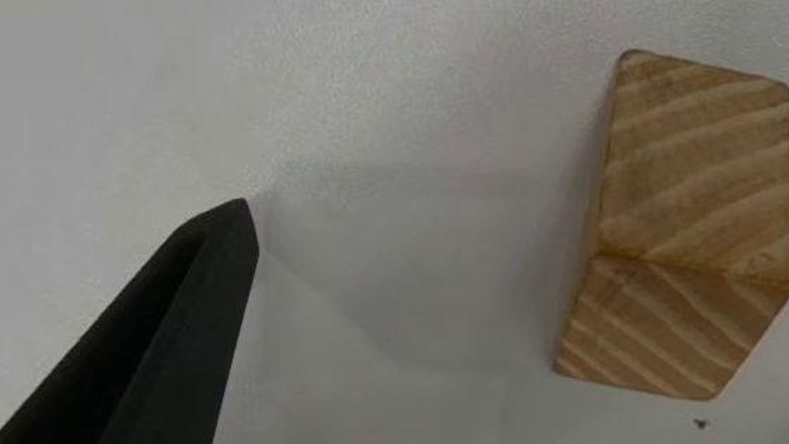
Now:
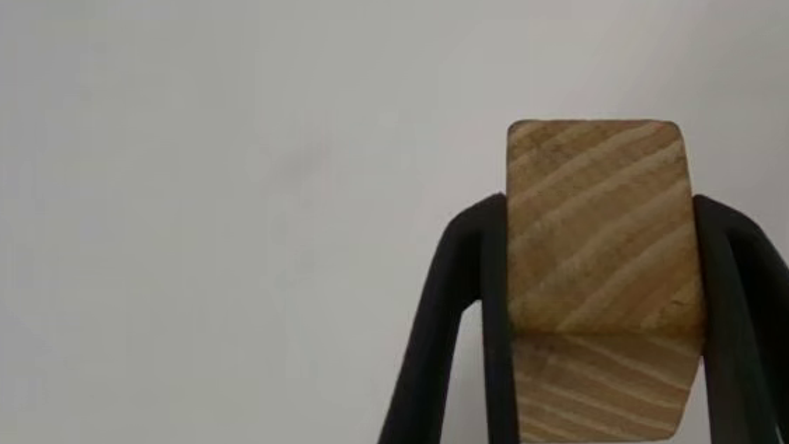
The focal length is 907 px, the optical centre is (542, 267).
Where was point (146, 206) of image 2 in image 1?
out of view
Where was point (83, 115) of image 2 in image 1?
out of view
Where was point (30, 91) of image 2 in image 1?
out of view
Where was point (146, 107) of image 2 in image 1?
out of view
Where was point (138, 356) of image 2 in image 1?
out of view
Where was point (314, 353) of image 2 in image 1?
out of view
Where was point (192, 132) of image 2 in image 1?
out of view
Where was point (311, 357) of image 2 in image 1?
out of view
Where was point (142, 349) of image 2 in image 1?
out of view
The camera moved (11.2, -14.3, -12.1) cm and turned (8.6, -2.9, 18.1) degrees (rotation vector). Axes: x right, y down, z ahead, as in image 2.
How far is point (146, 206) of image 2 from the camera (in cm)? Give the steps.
Match in image 1: out of view, so can't triangulate
Depth by eye: about 24.1 cm
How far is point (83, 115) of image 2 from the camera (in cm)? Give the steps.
Match in image 1: out of view, so can't triangulate
Depth by eye: about 24.0 cm
